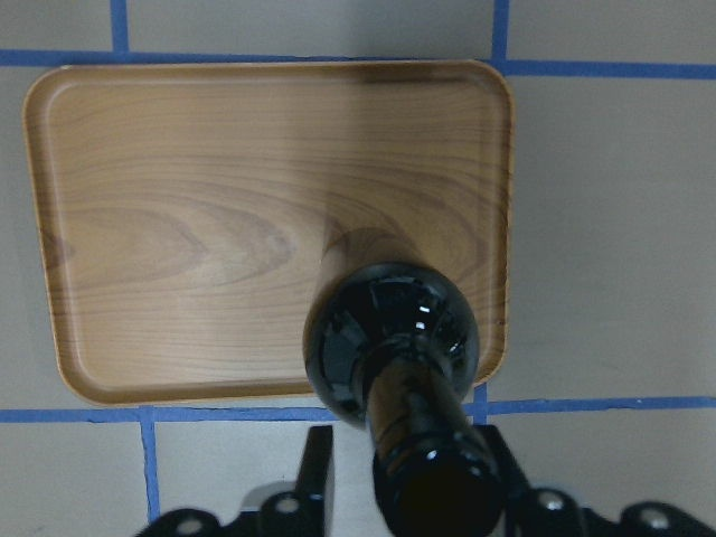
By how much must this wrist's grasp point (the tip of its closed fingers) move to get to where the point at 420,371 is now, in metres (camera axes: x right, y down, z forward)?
(0.007, -0.025, 0.007)

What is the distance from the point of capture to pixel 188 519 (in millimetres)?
104

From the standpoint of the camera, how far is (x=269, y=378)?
369 millimetres

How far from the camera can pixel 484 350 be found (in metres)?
0.37

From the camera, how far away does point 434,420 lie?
13.8cm

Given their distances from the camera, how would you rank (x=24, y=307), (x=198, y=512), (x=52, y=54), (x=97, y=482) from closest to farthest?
1. (x=198, y=512)
2. (x=52, y=54)
3. (x=24, y=307)
4. (x=97, y=482)

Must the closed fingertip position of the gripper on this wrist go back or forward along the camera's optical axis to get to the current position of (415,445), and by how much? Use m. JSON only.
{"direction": "back", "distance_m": 0.032}

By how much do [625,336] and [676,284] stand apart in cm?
5.2

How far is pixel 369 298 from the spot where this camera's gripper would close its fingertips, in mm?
60

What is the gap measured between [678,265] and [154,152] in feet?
1.23

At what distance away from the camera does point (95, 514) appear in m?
0.38

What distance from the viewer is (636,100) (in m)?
0.35

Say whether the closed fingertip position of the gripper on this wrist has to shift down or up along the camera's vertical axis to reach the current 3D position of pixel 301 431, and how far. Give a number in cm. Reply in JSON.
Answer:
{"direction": "down", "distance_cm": 6.2}

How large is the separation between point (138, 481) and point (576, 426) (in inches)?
13.04

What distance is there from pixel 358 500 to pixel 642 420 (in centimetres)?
22.7

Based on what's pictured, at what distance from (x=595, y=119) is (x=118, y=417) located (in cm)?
39.4

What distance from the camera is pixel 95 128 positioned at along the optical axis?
0.33 metres

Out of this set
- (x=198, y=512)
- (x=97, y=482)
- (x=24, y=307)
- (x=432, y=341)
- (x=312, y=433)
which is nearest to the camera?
(x=198, y=512)

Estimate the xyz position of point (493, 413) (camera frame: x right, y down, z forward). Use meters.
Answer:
(0.098, 0.109, 0.388)

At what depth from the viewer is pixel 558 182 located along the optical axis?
0.36 meters

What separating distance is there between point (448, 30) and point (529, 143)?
3.62 inches

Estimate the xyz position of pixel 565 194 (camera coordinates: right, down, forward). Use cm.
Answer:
(14.1, -5.1, 36.0)

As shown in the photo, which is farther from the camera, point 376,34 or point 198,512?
point 376,34

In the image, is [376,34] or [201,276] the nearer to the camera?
[376,34]

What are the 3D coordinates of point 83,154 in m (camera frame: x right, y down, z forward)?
(-0.180, -0.073, 0.333)

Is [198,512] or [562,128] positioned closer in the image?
[198,512]

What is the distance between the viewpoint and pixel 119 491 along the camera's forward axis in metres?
0.38
